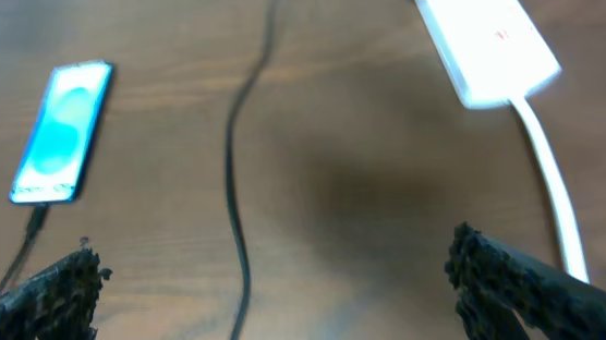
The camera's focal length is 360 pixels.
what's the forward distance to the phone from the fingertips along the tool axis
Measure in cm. 21.8 cm
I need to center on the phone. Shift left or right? left
